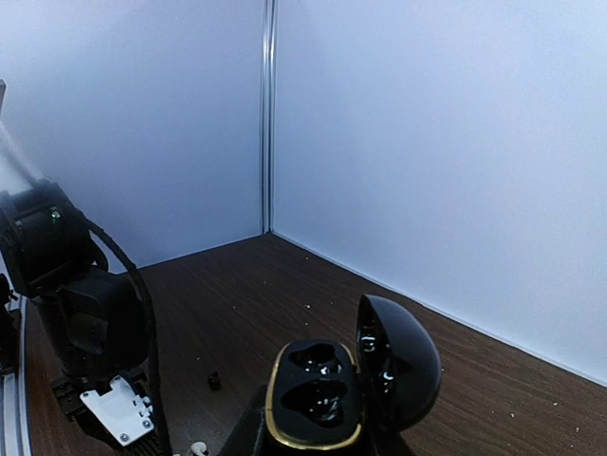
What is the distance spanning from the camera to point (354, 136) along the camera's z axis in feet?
2.323

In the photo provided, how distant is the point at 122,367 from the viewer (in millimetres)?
196

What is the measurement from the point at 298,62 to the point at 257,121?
0.216 metres

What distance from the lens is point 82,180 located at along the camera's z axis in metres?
0.611

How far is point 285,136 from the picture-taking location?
881 mm

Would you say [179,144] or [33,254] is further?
[179,144]

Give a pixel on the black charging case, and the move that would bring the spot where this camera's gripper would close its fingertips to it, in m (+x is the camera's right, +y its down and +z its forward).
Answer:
[318,393], offset (0.001, -0.010, -0.014)

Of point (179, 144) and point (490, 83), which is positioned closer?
point (490, 83)

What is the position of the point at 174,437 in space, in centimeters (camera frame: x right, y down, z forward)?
(-16.3, 25.7, 30.9)

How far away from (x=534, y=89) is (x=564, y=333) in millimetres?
427

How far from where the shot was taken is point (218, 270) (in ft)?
2.392

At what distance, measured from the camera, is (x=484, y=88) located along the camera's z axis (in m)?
0.471

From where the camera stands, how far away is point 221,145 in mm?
848

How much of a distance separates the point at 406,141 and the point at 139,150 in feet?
2.002

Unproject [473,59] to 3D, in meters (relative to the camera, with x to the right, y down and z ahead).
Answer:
(0.295, -0.296, 0.468)

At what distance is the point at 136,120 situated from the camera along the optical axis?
0.662 metres

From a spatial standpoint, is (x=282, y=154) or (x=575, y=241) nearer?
(x=575, y=241)

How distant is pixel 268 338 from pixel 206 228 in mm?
474
